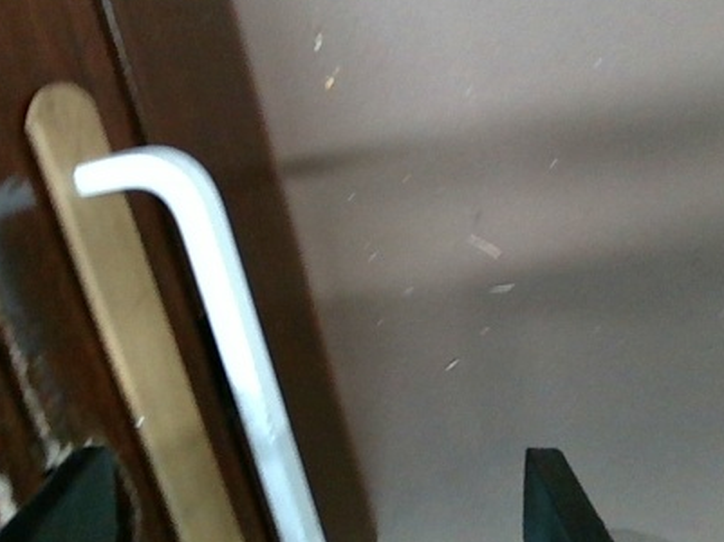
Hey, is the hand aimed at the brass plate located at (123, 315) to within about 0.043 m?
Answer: no
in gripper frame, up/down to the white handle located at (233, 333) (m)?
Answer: 0.029 up
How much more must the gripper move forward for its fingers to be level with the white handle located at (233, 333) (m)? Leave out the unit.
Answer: 0.021
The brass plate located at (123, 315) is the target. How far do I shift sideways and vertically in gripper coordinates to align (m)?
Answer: 0.052 left and 0.033 up
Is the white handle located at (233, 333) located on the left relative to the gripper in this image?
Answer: yes
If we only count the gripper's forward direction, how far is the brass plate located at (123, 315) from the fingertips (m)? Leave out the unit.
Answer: 0.022
